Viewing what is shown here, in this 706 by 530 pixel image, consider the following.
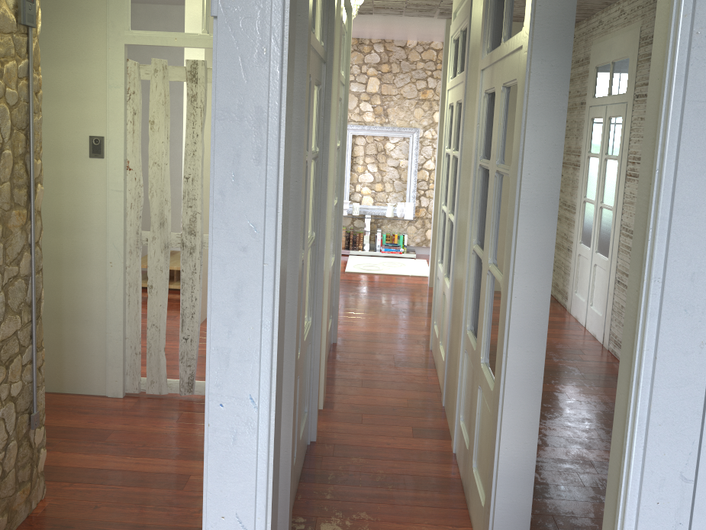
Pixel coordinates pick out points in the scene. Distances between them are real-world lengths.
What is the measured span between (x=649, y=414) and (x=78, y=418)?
11.6 ft

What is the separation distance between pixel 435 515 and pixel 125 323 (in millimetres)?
2244

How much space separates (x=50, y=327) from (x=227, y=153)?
140 inches

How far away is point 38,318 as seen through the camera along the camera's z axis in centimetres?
299

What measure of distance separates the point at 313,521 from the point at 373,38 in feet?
24.3

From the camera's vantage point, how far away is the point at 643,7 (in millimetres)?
5234

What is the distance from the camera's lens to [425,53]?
9.20 m

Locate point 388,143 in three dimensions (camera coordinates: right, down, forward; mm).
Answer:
(508, -1712, 9466)

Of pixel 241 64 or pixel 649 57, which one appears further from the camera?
pixel 649 57

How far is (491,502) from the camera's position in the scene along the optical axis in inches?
104

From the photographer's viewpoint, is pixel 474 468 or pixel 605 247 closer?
pixel 474 468

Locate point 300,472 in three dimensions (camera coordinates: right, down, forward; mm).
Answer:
(-265, 1038, 3480)

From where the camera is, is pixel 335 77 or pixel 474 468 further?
pixel 335 77

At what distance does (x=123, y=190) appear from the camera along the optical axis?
160 inches

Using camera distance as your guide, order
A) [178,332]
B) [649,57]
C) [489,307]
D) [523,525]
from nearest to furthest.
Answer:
[523,525], [489,307], [649,57], [178,332]

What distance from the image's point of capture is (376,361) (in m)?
5.23

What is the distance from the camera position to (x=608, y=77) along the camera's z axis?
6017 millimetres

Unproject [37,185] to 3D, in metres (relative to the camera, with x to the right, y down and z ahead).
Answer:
(-1.35, -0.34, 2.88)

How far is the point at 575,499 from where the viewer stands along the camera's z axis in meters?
3.41

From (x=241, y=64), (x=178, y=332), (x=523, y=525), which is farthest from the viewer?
(x=178, y=332)

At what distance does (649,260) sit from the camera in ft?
4.05

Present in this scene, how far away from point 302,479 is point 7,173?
1990 mm

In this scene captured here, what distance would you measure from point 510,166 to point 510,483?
1.21 m
